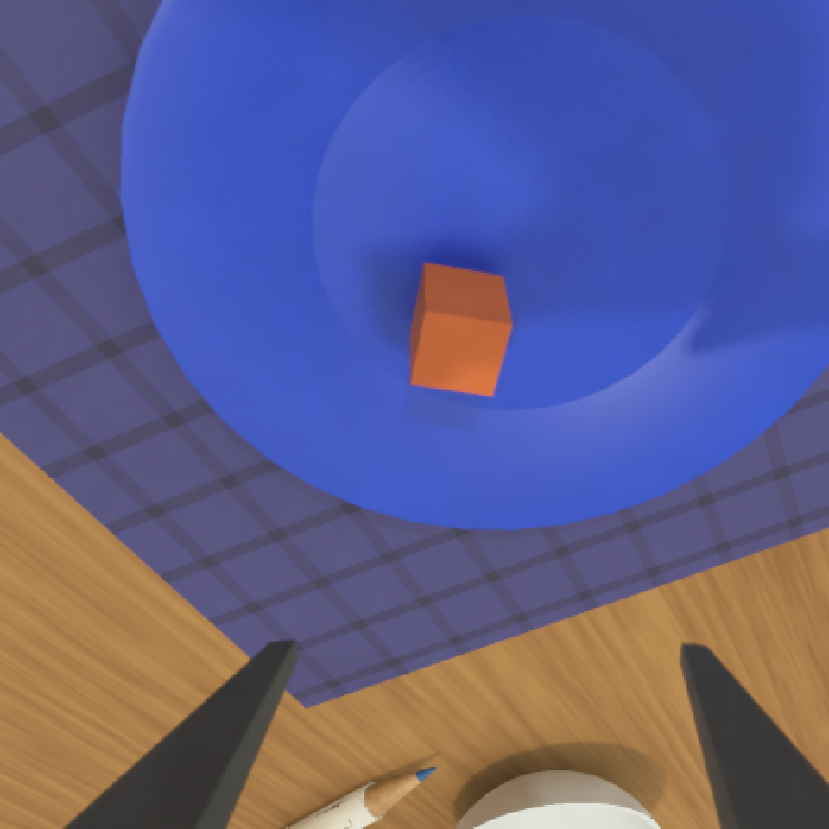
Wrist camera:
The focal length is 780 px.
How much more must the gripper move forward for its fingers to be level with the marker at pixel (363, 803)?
17.7 cm.

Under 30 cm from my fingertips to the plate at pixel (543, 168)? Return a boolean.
True

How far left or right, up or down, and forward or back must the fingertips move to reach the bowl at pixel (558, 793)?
Right 2.1 cm, down 20.9 cm, forward 17.1 cm.

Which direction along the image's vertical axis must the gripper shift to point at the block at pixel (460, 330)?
Up.

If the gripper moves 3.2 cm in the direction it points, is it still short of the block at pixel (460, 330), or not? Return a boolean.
True

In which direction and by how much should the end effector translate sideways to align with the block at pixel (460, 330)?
Left 1.2 cm.

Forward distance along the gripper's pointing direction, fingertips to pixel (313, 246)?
9.6 cm.

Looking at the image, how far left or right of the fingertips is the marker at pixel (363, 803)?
Left 7.8 cm.

